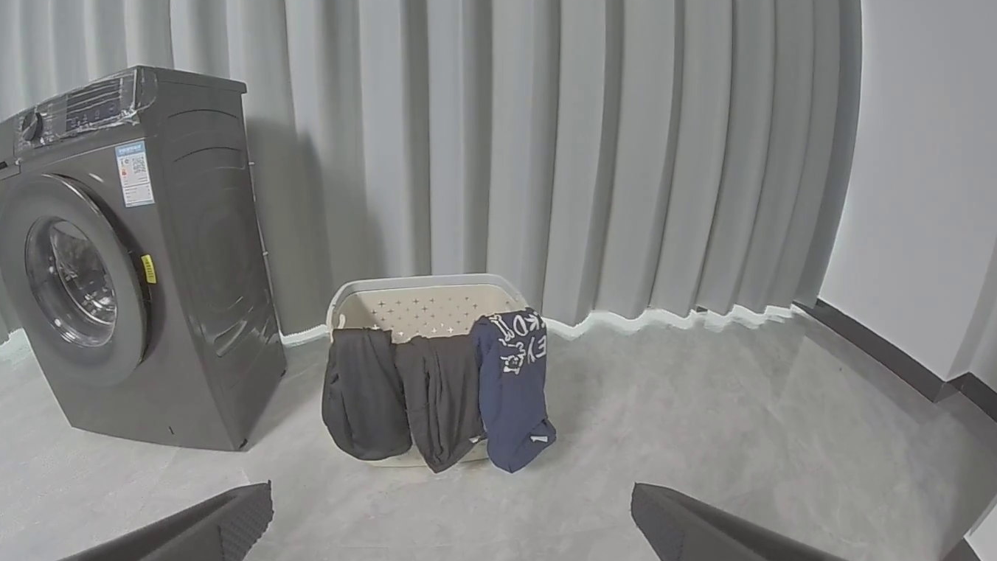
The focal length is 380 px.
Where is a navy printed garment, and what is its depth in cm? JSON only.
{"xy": [513, 386], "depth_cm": 64.1}
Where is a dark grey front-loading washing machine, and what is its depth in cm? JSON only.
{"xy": [127, 253], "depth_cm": 56.9}
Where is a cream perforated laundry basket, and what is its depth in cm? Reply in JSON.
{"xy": [417, 295], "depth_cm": 89.2}
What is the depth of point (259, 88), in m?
0.98
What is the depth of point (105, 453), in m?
0.77
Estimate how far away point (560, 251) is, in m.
1.25
